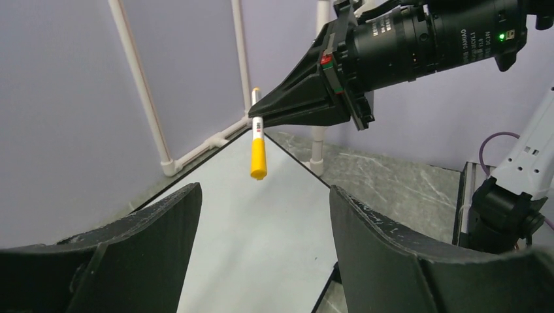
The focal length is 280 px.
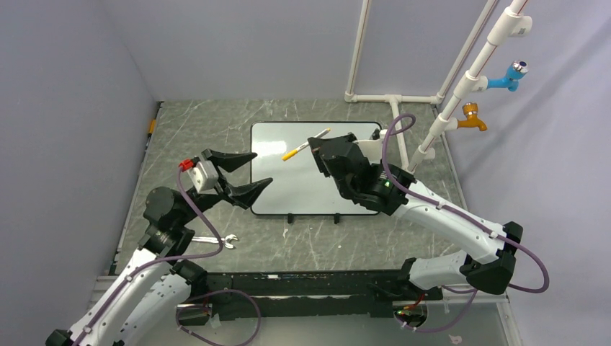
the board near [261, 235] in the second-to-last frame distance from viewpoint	45.9 centimetres
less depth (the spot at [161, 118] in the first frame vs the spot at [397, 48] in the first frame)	the spot at [397, 48] in the first frame
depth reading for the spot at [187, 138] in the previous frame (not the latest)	83.3 centimetres
